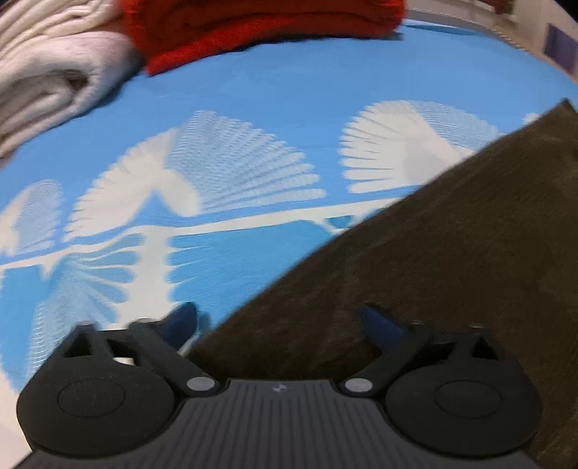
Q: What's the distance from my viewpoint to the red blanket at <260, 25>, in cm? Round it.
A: Roughly 39 cm
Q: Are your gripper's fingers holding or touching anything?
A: The fingers look to be touching or right up against the dark brown cloth.
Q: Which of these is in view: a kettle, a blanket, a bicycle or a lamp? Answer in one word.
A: Blanket
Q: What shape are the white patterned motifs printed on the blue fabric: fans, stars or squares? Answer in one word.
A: Fans
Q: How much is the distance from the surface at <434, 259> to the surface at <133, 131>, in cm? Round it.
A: Roughly 37 cm
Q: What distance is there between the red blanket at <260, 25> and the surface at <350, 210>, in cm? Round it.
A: Roughly 44 cm
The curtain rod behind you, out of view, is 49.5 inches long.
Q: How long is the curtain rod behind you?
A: The curtain rod is 49.5 inches long.
